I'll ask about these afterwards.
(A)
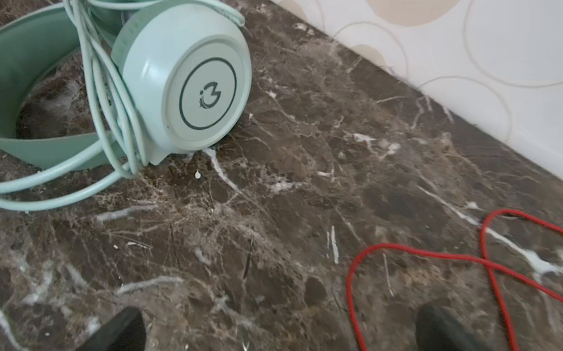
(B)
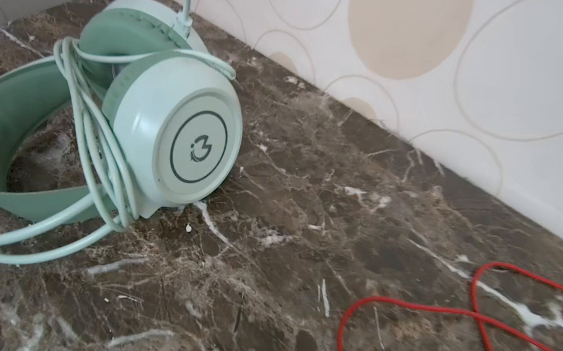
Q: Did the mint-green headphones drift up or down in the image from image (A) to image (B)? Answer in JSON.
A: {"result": "down"}
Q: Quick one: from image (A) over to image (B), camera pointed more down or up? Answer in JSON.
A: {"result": "up"}
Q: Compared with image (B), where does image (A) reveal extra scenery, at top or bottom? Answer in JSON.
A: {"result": "bottom"}
